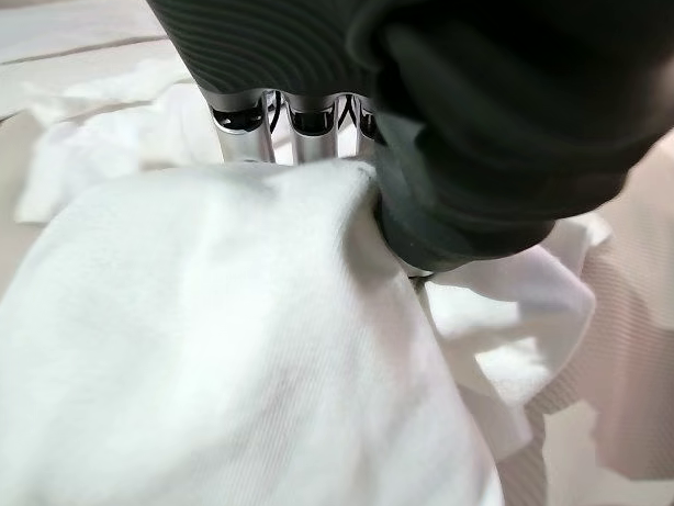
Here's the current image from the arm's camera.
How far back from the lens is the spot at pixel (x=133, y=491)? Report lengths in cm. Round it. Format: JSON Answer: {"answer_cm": 6}
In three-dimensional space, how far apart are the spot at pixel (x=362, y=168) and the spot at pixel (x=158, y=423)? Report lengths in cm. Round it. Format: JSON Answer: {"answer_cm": 7}
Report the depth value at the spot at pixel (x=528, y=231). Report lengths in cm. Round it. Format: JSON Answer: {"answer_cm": 6}
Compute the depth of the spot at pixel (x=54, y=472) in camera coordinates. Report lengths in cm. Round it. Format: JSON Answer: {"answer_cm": 6}
